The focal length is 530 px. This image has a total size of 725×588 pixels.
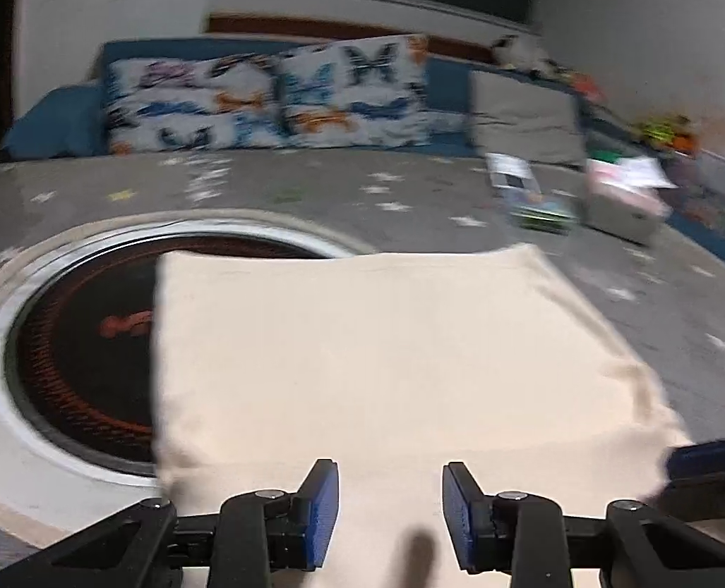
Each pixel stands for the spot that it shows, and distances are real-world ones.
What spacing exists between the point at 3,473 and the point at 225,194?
33.3 cm

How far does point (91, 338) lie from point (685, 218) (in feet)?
7.172

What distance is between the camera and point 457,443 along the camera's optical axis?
0.745ft

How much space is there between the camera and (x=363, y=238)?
1.364 ft

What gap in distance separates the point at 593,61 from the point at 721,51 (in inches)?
33.92

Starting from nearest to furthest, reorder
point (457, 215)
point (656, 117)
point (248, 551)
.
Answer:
1. point (248, 551)
2. point (457, 215)
3. point (656, 117)

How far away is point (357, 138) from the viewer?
1967 mm

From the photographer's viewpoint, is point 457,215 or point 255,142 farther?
point 255,142

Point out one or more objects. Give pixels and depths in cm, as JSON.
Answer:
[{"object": "round dark burner", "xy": [83, 358], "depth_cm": 25.1}, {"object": "cream garment", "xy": [387, 358], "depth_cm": 27.9}]

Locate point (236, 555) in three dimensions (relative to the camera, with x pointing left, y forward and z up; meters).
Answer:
(0.021, 0.076, -0.042)

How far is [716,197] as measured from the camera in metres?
1.747

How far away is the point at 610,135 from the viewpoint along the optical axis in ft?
7.659

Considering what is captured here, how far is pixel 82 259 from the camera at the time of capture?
33.8 centimetres

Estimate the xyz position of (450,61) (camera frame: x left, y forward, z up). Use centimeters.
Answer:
(-38.2, 218.1, 105.8)

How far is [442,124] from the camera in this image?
88.43 inches

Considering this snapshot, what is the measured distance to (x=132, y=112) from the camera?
63.35 inches

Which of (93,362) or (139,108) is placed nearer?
(93,362)

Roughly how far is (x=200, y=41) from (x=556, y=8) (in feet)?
7.312
